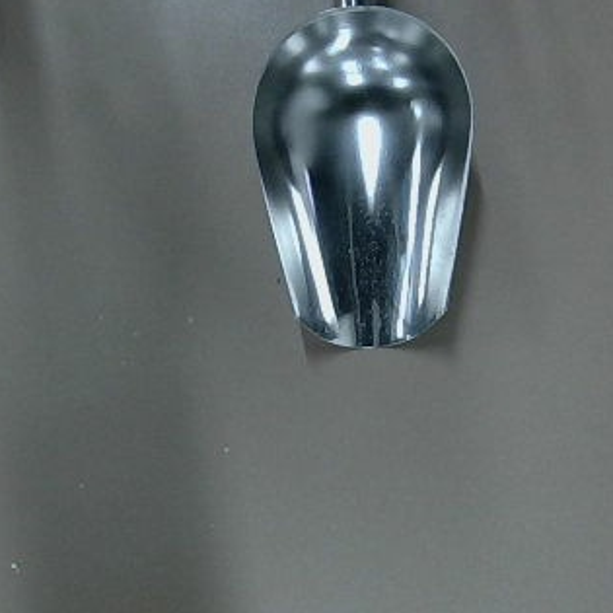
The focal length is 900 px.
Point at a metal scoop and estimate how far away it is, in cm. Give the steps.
Pixel: (362, 109)
Endpoints: (255, 108), (471, 108)
Apparent span = 471 - 255 = 216 px
Real span ≈ 9.4 cm
Distance = focal length * real span / apparent span = 900 * 9.4 / 216 = 39.2 cm
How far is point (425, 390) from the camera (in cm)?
41.7
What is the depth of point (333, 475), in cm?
41.6
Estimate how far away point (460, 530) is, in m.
0.409
